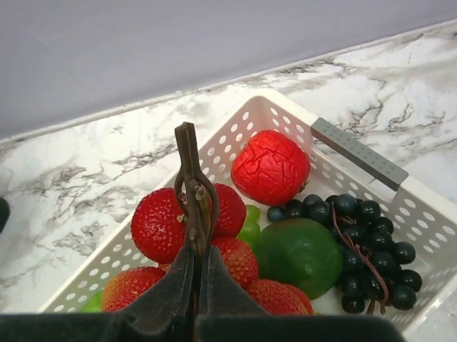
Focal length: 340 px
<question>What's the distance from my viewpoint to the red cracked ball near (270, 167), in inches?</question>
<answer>It's roughly 11.4 in from the lens.</answer>
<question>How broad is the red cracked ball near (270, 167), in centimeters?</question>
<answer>Around 6.3 cm across.</answer>
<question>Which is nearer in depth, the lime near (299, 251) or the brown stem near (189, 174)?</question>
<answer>I'd say the brown stem.</answer>
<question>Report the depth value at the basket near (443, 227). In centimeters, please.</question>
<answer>22.8 cm or so.</answer>
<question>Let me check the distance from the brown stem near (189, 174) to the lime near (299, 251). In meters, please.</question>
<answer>Somewhere around 0.142 m.</answer>
